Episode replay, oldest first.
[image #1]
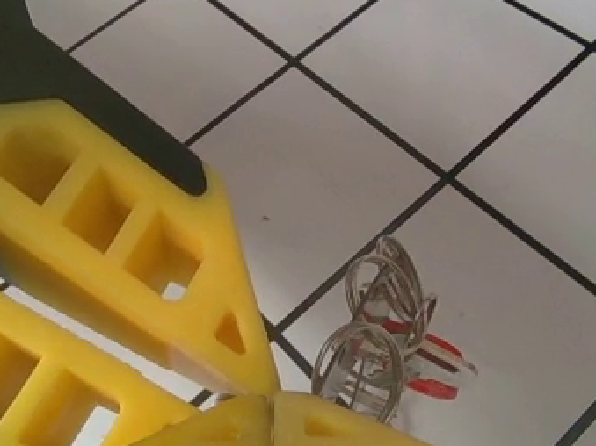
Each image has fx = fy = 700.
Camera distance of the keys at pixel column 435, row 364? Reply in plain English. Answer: From the lens, the keys at pixel column 435, row 364 is about 10.4 in away.
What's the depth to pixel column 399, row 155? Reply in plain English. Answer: Pixel column 399, row 155 is at a depth of 12.2 in.
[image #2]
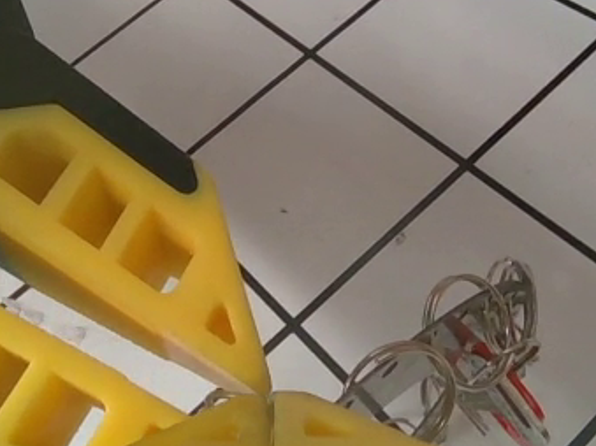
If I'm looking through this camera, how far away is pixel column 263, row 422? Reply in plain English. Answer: From where the picture was taken, pixel column 263, row 422 is about 3.2 in away.
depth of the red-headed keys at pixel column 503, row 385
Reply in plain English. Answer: From the lens, the red-headed keys at pixel column 503, row 385 is about 9.7 in away.
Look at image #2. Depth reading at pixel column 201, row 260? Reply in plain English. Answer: From the lens, pixel column 201, row 260 is about 4.5 in away.
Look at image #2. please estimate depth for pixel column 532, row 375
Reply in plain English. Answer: The distance from the camera to pixel column 532, row 375 is 10.0 in.
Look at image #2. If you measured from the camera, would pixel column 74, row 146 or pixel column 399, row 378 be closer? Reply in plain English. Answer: Depth-wise, of pixel column 74, row 146 and pixel column 399, row 378, the nearer is pixel column 74, row 146.
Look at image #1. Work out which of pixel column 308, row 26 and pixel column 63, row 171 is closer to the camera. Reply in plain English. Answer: From the camera's viewpoint, the closer of pixel column 308, row 26 and pixel column 63, row 171 is pixel column 63, row 171.
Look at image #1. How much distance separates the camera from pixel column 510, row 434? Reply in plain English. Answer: The distance between the lens and pixel column 510, row 434 is 9.9 in.
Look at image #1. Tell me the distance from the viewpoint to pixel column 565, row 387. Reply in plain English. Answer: Relative to the camera, pixel column 565, row 387 sits at a depth of 10.1 in.
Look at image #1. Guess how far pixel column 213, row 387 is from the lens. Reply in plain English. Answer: From the lens, pixel column 213, row 387 is about 4.5 in away.
